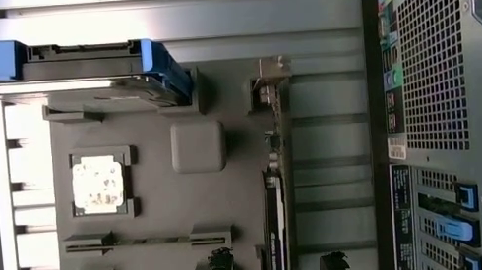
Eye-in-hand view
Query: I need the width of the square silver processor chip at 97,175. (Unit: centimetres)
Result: approx. 4.4 cm
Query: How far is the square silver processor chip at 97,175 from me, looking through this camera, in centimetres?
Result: approx. 33.5 cm
